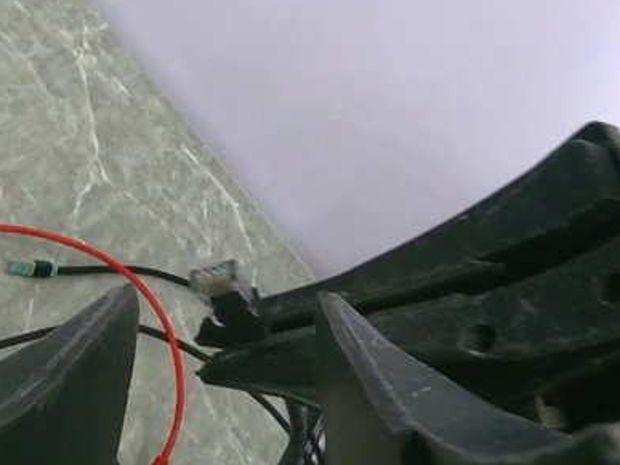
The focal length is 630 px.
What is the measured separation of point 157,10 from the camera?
0.769 meters

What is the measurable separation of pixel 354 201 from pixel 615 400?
0.636m

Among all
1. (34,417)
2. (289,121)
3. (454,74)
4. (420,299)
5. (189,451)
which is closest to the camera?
(34,417)

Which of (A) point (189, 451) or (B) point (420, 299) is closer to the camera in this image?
(B) point (420, 299)

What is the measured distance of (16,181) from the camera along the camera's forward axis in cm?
53.3

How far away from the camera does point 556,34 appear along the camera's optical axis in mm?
653

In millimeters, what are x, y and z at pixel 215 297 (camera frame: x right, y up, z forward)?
(-24, -16, 157)

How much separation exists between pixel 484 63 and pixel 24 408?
0.679 m

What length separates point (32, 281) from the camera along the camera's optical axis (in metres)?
0.497

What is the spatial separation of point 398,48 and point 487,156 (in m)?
0.158

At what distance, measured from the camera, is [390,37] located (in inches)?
27.68

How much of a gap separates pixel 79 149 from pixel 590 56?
52.1cm

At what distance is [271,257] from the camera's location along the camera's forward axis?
2.488 feet

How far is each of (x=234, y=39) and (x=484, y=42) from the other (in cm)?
28.8

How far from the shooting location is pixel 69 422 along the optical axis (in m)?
0.092

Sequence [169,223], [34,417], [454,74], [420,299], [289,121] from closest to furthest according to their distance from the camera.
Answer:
[34,417], [420,299], [169,223], [454,74], [289,121]

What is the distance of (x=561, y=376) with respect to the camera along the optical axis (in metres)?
0.163

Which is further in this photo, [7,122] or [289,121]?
[289,121]

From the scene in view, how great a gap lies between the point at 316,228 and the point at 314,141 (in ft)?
0.391

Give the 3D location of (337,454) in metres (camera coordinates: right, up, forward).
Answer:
(0.004, -0.038, 0.108)

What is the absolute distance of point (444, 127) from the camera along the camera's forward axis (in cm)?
72.8

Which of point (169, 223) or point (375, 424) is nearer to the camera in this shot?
point (375, 424)

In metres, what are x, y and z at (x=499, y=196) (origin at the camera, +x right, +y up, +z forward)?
(0.051, 0.010, 0.177)
